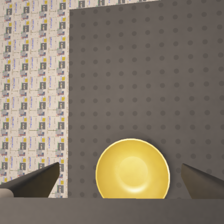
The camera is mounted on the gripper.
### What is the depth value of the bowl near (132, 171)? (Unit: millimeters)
438 millimeters

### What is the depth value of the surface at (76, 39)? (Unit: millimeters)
494 millimeters

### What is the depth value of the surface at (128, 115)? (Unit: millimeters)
452 millimeters

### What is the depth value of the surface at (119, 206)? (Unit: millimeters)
74 millimeters

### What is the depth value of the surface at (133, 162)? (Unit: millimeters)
439 millimeters

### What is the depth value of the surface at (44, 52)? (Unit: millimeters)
1397 millimeters

